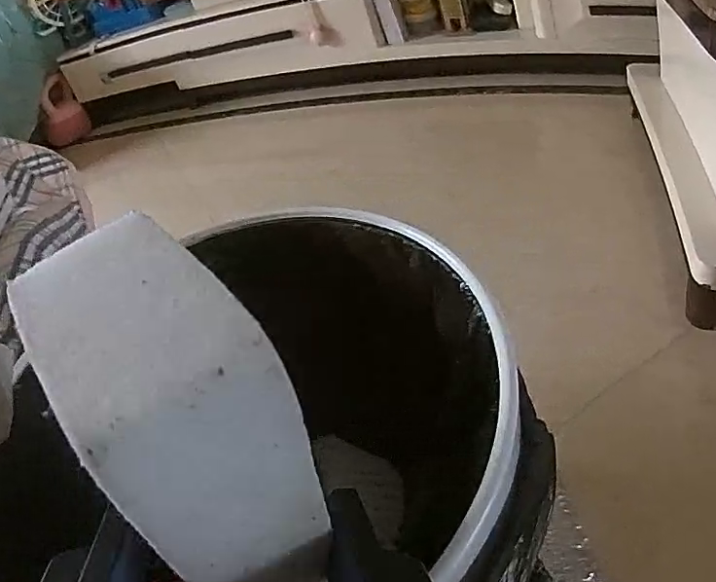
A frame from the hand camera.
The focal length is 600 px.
**Question:** Can you tell how far point (288,104) is from the camera? Use meters.
**Answer:** 1.68 metres or so.

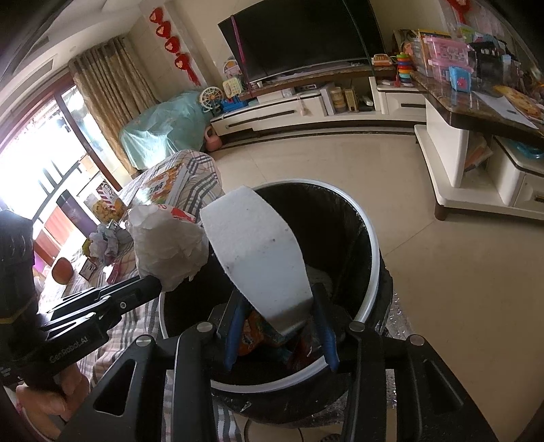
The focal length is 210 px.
**Question:** Can you tell how far point (237,300) is from the camera? Use meters.
**Answer:** 0.09 metres or so.

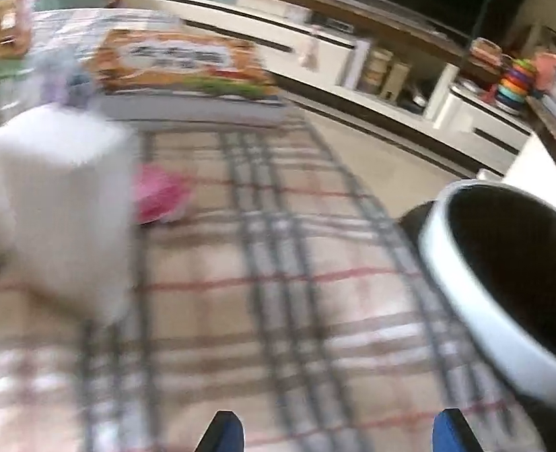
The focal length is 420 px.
**Question:** Can you tell how far point (507,218) is from the camera? Use meters.
**Answer:** 0.31 metres or so.

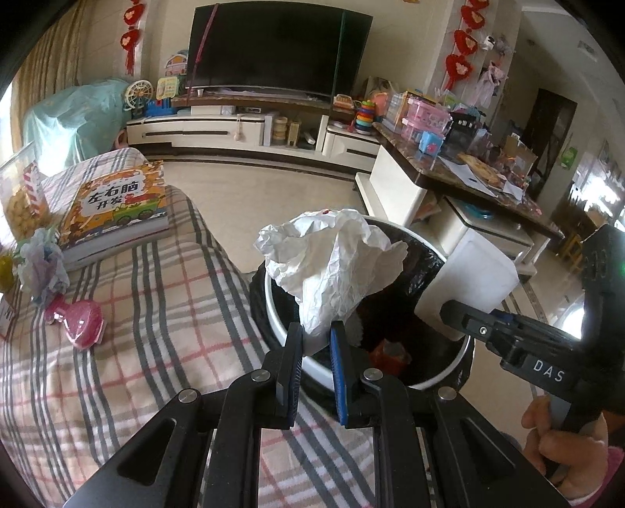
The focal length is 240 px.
**Question:** Can you tell how far point (115,204) is from the camera? Use meters.
**Answer:** 0.22 metres or so.

